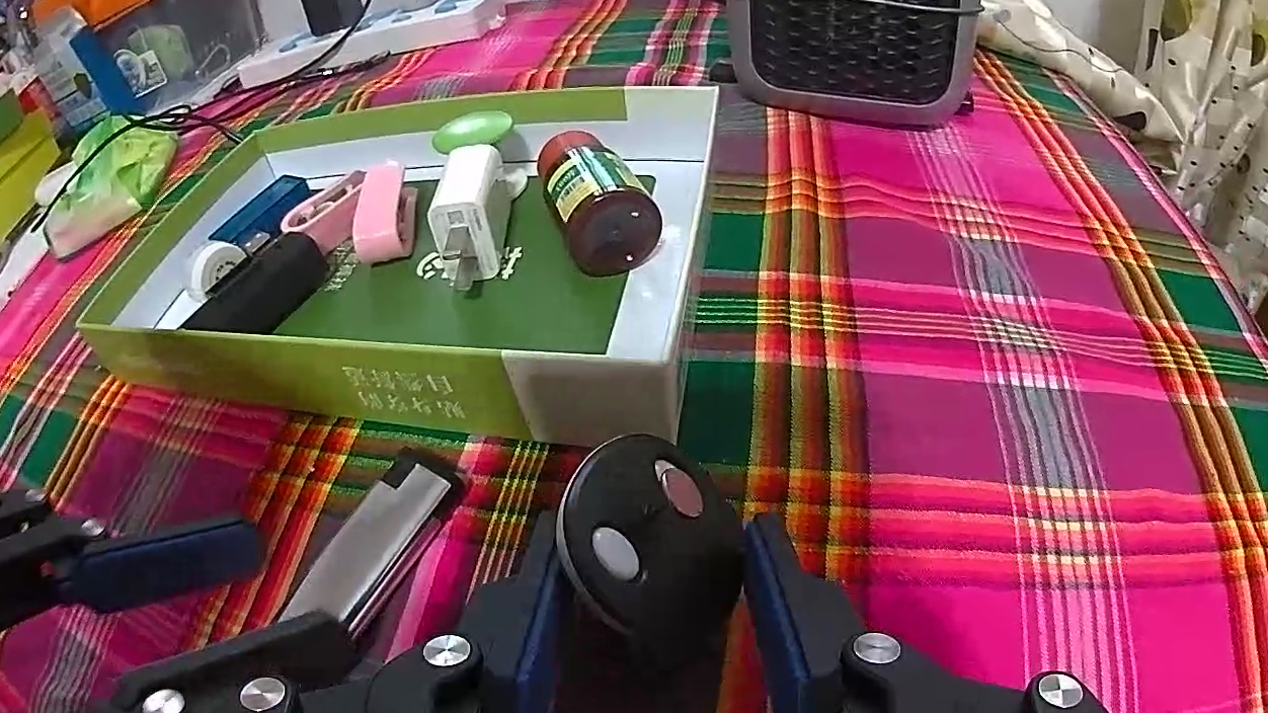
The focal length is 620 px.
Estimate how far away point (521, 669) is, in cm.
7.5
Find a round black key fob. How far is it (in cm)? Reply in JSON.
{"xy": [648, 552], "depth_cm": 10.6}
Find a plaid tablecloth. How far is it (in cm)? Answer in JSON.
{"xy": [1013, 324], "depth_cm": 17.8}
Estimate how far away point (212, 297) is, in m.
0.184
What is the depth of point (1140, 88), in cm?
35.6
